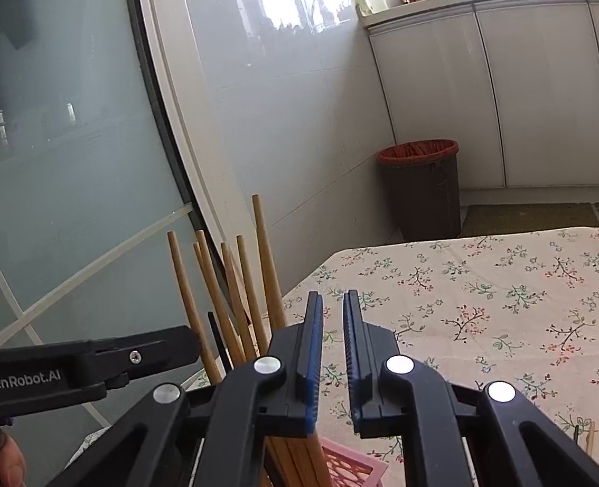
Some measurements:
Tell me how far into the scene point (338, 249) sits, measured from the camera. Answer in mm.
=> Maybe 870 mm.
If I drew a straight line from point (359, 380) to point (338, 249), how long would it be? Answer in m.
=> Roughly 0.800 m.
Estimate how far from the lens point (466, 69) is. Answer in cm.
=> 84.9 cm, roughly.
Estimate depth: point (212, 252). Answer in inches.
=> Somewhere near 17.0 in.
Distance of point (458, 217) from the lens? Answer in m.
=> 0.976 m.
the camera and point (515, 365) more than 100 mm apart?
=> yes
